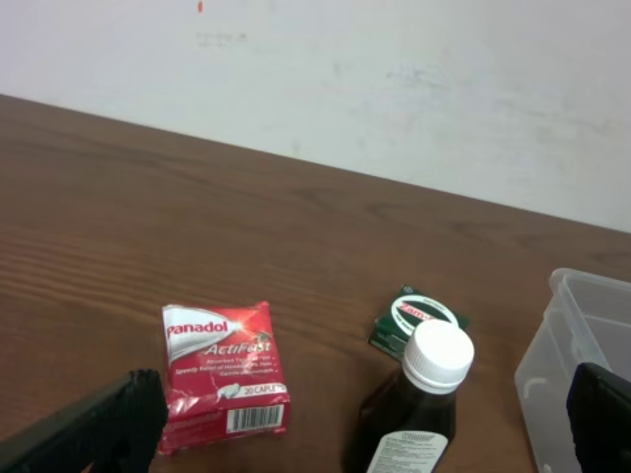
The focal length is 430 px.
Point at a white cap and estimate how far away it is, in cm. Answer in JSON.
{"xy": [439, 347], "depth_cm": 19.5}
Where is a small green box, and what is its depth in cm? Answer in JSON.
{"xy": [413, 308], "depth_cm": 34.8}
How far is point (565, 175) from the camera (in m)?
0.610
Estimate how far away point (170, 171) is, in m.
0.498
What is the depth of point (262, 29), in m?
0.520
